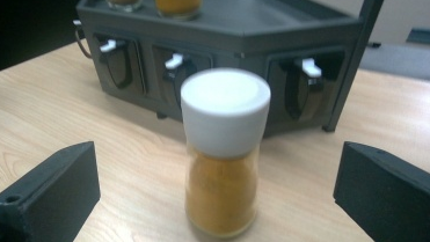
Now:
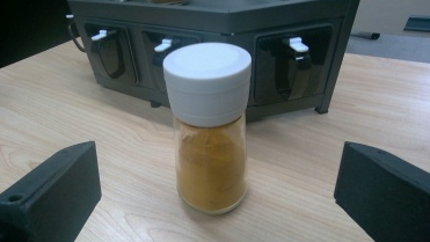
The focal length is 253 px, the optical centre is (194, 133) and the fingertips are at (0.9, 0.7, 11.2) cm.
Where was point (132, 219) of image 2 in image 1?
[139, 239]
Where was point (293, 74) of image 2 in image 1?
[305, 96]
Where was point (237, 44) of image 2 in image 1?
[251, 70]
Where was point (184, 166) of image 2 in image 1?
[196, 191]
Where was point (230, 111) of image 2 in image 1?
[246, 143]
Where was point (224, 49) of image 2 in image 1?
[242, 79]
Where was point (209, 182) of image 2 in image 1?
[219, 208]
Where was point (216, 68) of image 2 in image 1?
[236, 103]
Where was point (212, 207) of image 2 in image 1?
[221, 232]
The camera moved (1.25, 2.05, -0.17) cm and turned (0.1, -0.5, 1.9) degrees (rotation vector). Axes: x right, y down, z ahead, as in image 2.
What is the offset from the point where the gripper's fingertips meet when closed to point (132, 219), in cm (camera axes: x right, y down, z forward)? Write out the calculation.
Match in image 1: (139, 239)
Lens distortion: small
Without the rotation = (139, 239) rotated by (-0.1, 0.5, -1.9) degrees = (145, 241)
Parallax in y = 241 − 219 = 22 px
Pixels from centre = 241 − 133 = 108 px
Depth = (focal length × move down − pixels from centre × move ahead) ÷ parallax = (253 × 2.05 − 108 × (-0.17)) ÷ 22 = (518.65 − (-18.36)) ÷ 22 = 537.01 ÷ 22 = 24.4 cm
Right of the camera = (x − centre x) × depth ÷ focal length = (132 − 194) × 24.4 ÷ 253 = -6.0 cm
Down from the camera = (y − centre y) × depth ÷ focal length = (219 − 133) × 24.4 ÷ 253 = 8.3 cm
From the fingertips = (right, down, depth) − fingertips = (-6.0, 8.3, 24.4) − (0.9, 0.7, 11.2) = (-6.9, 7.6, 13.2) cm
Between the fingers? no
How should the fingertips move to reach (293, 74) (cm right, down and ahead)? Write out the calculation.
Match in image 1: (305, 96)
Lens distortion: small
Without the rotation = (305, 96) rotated by (-0.1, 0.5, -1.9) degrees = (306, 93)
Parallax in y = 93 − 74 = 19 px
Pixels from centre = 93 − 133 = -40 px
Depth = (focal length × move down − pixels from centre × move ahead) ÷ parallax = (253 × 2.05 − (-40) × (-0.17)) ÷ 19 = (518.65 − 6.8) ÷ 19 = 511.85 ÷ 19 = 26.9 cm
Right of the camera = (x − centre x) × depth ÷ focal length = (293 − 194) × 26.9 ÷ 253 = 10.5 cm
Down from the camera = (y − centre y) × depth ÷ focal length = (74 − 133) × 26.9 ÷ 253 = -6.3 cm
From the fingertips = (right, down, depth) − fingertips = (10.5, -6.3, 26.9) − (0.9, 0.7, 11.2) = (9.6, -7.0, 15.7) cm
Between the fingers? no
